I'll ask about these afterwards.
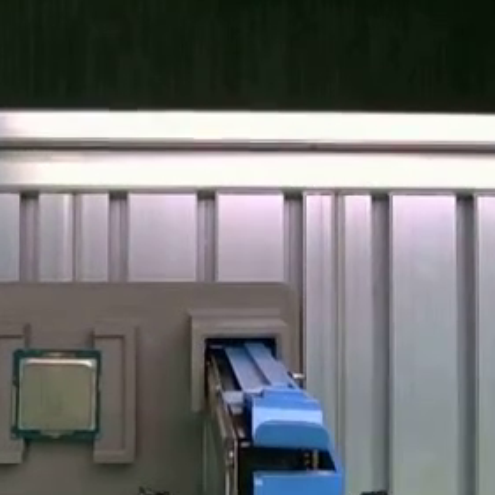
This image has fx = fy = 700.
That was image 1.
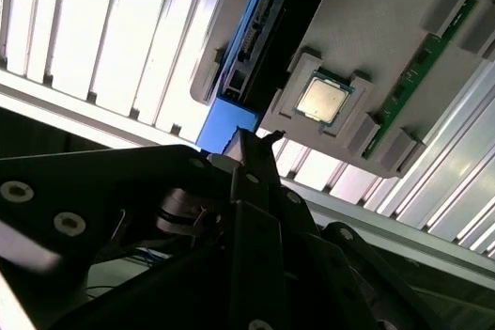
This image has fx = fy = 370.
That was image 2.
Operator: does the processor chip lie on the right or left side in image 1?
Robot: left
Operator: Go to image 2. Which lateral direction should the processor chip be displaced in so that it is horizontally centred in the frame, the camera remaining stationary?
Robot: left
